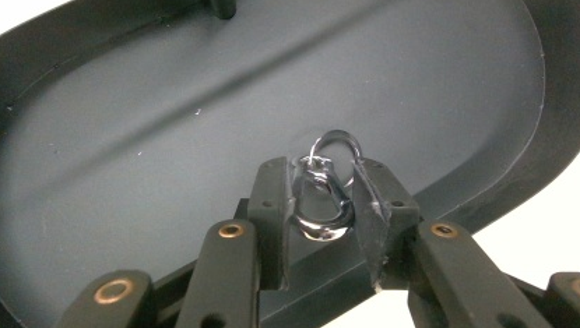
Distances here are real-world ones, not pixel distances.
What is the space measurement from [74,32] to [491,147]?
0.664 ft

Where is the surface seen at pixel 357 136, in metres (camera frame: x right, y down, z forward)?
(0.033, -0.014, 0.148)

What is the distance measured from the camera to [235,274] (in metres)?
0.059

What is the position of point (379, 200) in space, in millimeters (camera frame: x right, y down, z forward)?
(24, 10, 82)

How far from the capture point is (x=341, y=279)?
0.142m

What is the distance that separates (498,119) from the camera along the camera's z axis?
0.155 metres

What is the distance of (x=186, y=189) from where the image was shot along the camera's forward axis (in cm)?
14.1

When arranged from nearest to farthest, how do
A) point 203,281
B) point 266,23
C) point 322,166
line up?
point 203,281 → point 322,166 → point 266,23

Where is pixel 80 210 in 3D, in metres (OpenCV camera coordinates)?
(-0.095, 0.021, 0.137)

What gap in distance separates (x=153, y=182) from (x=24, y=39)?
74 mm

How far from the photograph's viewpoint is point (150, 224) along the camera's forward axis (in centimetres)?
13.9

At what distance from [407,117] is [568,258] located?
110 mm

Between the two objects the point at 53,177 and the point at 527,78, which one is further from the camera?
the point at 527,78

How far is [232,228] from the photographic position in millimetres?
74

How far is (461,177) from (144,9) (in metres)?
0.172

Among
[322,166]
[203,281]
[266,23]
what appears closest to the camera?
[203,281]

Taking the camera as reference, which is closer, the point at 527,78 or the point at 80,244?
the point at 80,244

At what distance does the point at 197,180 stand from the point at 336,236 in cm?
7.2

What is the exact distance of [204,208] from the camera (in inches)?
5.54

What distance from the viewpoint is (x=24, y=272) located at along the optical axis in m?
0.133

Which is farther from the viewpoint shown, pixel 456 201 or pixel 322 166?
pixel 456 201

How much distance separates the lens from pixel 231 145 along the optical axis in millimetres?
144

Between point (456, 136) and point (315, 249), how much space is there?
0.298ft
